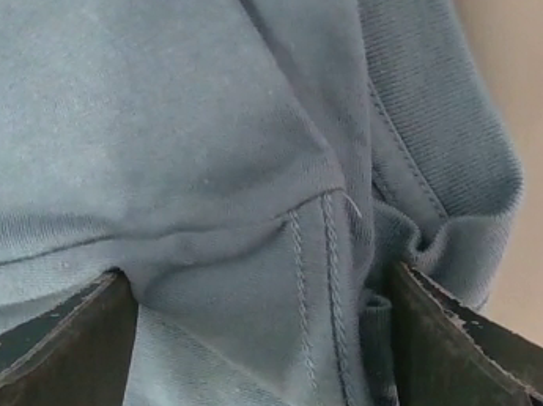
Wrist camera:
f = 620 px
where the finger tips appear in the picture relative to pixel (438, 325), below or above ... above
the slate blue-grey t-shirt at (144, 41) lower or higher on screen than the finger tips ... higher
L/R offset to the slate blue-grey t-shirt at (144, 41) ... 2.2 cm left
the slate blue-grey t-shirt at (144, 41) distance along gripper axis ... 2.1 cm
